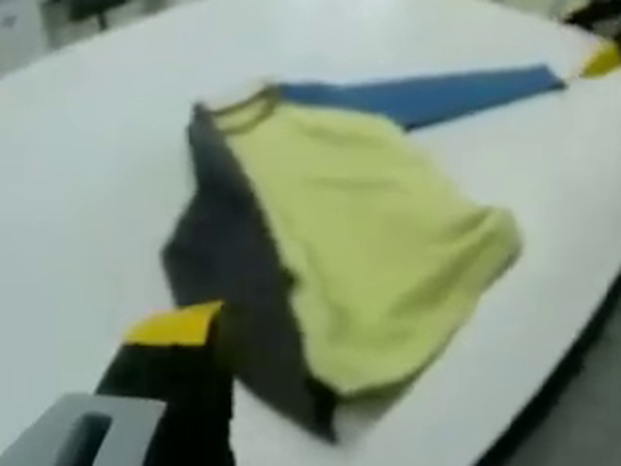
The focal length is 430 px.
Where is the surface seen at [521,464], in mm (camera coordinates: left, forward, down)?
(-129, 244, 173)

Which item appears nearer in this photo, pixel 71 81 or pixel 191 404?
pixel 191 404

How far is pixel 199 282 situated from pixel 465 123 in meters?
0.38

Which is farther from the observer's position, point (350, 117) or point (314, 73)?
point (314, 73)

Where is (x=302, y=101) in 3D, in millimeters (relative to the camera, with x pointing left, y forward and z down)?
(15, 583, -182)

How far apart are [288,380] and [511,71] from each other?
57.9cm

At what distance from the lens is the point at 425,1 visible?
2.909 ft

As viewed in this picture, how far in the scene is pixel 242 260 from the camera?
37.7 cm

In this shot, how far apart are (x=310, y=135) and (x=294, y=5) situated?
57.9 centimetres

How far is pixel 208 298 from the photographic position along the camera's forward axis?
0.37 meters

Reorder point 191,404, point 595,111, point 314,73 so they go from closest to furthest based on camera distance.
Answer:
point 191,404 → point 595,111 → point 314,73

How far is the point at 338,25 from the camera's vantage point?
31.48 inches

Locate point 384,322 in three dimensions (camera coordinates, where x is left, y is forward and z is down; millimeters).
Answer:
(-55, 330, 71)

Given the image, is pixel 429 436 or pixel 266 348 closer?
pixel 429 436

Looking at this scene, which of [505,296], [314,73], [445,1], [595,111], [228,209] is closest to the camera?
[505,296]

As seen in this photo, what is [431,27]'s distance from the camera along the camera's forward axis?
2.486 feet

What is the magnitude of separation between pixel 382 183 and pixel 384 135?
8.2 cm

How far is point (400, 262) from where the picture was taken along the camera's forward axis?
1.201 ft

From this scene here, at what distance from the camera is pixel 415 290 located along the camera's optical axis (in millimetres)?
342

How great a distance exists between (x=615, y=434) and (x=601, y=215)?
24.0 cm

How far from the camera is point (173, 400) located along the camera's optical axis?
0.269 feet

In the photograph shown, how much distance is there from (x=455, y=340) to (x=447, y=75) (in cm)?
44.8

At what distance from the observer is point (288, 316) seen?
0.32 meters
